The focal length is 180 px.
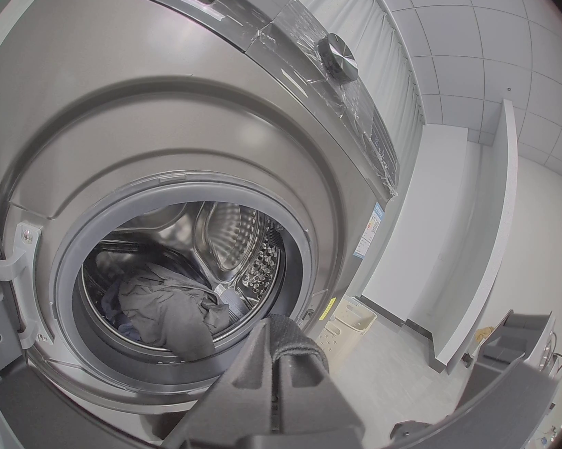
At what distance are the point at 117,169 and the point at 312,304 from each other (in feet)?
1.092

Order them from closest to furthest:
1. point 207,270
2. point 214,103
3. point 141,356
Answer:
1. point 214,103
2. point 141,356
3. point 207,270

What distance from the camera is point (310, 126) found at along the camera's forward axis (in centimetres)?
16.6

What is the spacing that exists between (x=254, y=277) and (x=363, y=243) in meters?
0.334

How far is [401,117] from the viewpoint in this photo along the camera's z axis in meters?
1.475

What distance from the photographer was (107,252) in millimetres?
300

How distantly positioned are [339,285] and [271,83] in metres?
0.338

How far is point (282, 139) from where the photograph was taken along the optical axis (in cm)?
16.4

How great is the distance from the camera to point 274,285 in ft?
1.076

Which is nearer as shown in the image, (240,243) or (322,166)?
(322,166)

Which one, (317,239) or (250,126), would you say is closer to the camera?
(250,126)

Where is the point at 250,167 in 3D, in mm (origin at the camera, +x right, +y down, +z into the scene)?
(-28, -53, 157)

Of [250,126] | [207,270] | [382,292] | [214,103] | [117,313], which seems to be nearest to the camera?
[214,103]

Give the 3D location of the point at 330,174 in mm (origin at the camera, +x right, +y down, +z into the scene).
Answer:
(62, -61, 212)

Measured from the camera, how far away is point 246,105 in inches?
5.09

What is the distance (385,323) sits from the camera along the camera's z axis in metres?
1.753

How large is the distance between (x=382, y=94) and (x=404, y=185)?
4.321 feet

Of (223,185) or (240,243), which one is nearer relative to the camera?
(223,185)

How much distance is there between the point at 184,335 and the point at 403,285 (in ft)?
8.151

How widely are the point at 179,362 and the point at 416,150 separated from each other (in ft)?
9.948

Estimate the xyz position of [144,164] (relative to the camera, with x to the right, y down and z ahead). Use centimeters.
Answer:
(-9.8, -4.4, 10.3)

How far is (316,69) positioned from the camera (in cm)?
13.7

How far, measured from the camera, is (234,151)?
0.143 m
